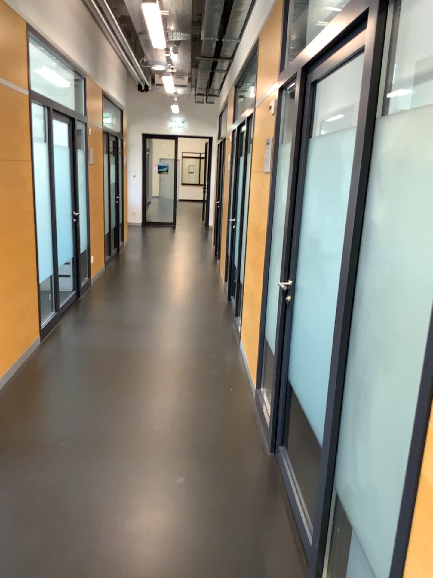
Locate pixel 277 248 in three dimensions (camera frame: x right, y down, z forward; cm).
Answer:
(33, -19, 258)

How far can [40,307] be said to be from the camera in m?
4.43

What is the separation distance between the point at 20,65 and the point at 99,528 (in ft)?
9.87

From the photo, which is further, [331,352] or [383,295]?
[331,352]

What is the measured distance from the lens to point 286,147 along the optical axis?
95.7 inches

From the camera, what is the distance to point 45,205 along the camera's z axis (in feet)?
14.2

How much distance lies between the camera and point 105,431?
287 cm

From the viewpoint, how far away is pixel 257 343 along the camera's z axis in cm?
365

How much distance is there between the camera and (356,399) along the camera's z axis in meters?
1.51

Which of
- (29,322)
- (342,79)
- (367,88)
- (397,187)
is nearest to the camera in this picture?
(397,187)

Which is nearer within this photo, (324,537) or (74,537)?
(324,537)

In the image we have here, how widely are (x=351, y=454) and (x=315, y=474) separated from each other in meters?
0.74

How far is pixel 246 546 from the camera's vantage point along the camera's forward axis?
2.05 meters

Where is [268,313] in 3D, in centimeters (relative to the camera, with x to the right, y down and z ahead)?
(35, 21, 318)

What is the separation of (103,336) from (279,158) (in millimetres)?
2660

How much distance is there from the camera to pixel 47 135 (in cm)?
435

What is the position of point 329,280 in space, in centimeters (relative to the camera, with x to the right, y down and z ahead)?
(45, -1, 188)

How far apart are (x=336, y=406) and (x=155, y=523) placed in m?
1.07

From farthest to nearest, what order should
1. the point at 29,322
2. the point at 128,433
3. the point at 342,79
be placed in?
the point at 29,322 > the point at 342,79 > the point at 128,433

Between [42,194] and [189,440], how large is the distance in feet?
8.60

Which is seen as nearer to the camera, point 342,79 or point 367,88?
point 367,88

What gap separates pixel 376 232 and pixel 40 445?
2.20 m

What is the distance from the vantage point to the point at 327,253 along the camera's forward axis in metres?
1.91
